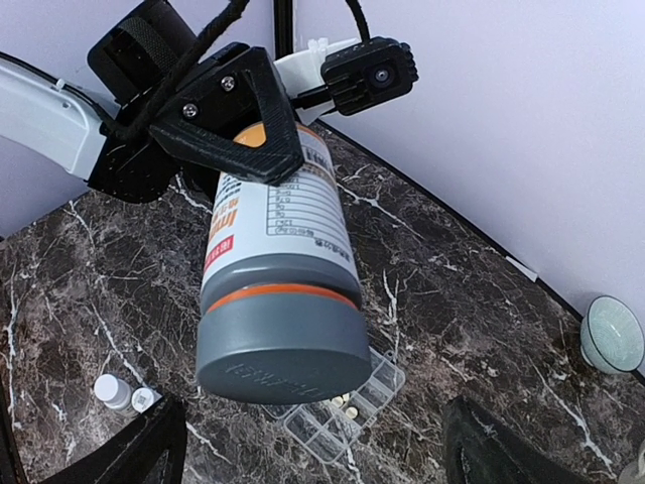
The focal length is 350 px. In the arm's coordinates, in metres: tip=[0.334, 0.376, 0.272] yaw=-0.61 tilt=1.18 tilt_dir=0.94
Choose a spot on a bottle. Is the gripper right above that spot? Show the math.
Bottle: at (283, 330)
Going straight down, the gripper lands at: (304, 473)
Offset right in the image ≈ -0.009 m
Offset up in the image ≈ 0.016 m
Image right, in the arm's axes = (cos(yaw), sin(yaw)) = (cos(-0.61), sin(-0.61)) = (0.820, -0.573)
Image up, in the arm's axes = (-sin(yaw), cos(yaw)) = (0.573, 0.820)
Move = offset right · image right + offset up · image up = -0.009 · (0.820, -0.573) + 0.016 · (0.573, 0.820) = (0.002, 0.018) m
Goal = tip + move = (0.334, 0.376) + (0.002, 0.018) = (0.336, 0.394) m
Distance to move = √(0.002² + 0.018²) = 0.018 m
Lined up (within 0.02 m)? 0.018 < 0.02, so yes
